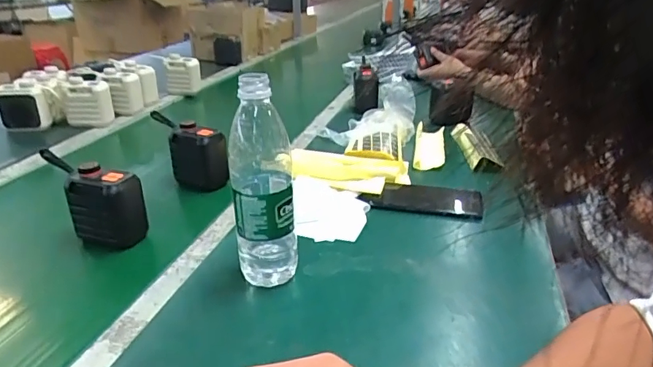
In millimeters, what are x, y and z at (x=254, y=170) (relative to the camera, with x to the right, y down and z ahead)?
(-77, -14, 515)

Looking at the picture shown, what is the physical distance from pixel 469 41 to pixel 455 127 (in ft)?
1.900

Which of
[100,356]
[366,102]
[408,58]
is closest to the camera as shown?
[100,356]

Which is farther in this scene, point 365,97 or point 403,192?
point 365,97

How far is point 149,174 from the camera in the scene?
2.661 feet

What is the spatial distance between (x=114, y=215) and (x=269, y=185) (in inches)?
8.02

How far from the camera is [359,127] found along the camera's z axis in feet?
2.936

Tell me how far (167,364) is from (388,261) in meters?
0.263

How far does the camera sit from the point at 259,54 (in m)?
1.674

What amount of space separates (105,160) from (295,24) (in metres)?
1.363

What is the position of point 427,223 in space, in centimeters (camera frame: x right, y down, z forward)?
(13.4, 5.3, 63.7)

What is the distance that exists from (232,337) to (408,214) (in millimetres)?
298

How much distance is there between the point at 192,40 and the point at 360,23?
1170mm

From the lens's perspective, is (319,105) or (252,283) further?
(319,105)

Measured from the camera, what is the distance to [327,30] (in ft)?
7.251

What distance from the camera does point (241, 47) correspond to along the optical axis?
157.1 cm

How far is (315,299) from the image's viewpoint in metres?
0.516

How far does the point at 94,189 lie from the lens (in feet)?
1.900

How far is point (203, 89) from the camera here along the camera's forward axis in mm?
1312

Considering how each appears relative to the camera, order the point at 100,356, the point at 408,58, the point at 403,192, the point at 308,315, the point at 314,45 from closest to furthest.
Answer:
the point at 100,356, the point at 308,315, the point at 403,192, the point at 408,58, the point at 314,45

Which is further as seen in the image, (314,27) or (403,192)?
(314,27)

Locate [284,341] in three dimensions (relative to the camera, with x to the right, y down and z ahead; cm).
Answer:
(-4.0, 15.0, 45.7)

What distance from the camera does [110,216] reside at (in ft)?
1.927
